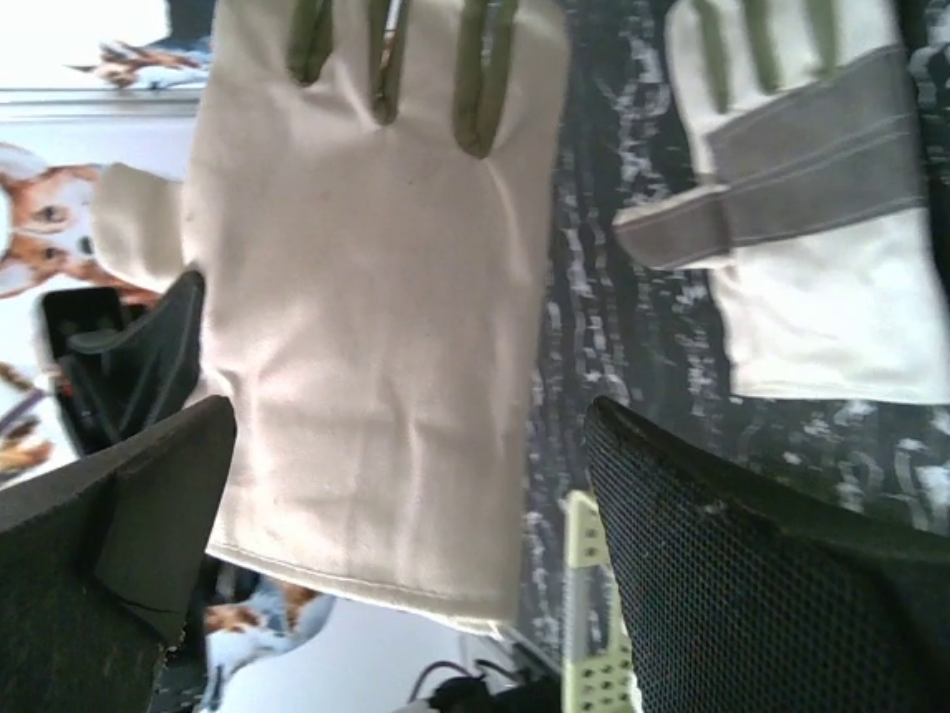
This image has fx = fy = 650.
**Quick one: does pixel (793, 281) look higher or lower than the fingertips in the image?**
In the image, pixel (793, 281) appears higher than the fingertips.

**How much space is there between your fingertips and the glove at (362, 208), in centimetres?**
The glove at (362, 208) is 9.0 cm away.

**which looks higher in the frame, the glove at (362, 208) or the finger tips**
In the frame, the glove at (362, 208) appears higher than the finger tips.

